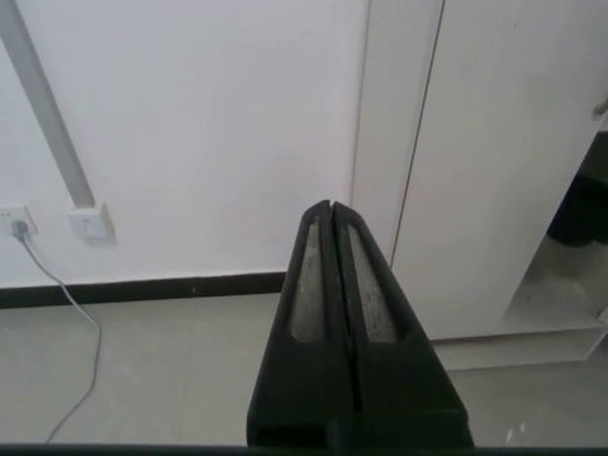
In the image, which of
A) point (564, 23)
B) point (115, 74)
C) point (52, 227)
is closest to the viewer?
point (564, 23)

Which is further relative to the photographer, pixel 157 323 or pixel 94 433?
pixel 157 323

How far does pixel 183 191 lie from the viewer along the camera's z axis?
2.545 feet

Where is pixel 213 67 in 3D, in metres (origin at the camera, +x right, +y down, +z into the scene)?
(-0.142, -0.249, 0.647)

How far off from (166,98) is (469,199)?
1.587 ft

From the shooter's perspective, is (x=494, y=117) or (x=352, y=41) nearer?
(x=494, y=117)

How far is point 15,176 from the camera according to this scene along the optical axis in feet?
2.367

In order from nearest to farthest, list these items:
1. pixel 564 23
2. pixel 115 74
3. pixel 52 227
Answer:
1. pixel 564 23
2. pixel 115 74
3. pixel 52 227

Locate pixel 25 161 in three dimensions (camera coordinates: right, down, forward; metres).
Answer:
(-0.479, -0.114, 0.705)

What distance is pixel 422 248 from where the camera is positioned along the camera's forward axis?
1.922 feet

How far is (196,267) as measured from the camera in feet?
2.947

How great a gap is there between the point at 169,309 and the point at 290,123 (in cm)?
49.6

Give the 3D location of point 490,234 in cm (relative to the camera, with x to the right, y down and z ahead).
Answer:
(26.0, 1.0, 58.4)

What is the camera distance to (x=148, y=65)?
63.5cm

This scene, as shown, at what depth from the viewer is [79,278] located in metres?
0.881

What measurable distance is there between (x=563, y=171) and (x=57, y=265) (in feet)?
2.992

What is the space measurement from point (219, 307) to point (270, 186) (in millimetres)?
314

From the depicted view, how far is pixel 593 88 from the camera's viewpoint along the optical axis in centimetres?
46.1

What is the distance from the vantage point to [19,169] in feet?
2.337

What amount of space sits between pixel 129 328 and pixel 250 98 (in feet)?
1.803

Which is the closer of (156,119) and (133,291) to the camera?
(156,119)

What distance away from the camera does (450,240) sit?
0.582m

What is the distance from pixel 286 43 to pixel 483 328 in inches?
22.88
